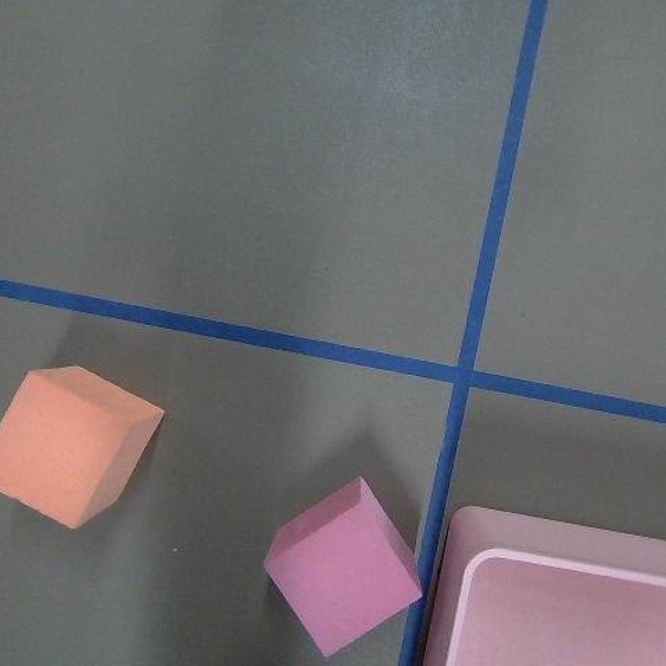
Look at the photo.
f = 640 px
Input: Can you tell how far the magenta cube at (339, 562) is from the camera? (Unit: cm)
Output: I'd say 33.0 centimetres.
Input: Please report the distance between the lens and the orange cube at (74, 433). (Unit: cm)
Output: Depth: 32.8 centimetres.
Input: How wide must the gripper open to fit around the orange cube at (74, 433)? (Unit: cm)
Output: Somewhere near 7.6 centimetres.
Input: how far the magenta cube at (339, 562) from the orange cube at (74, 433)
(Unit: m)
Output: 0.151 metres
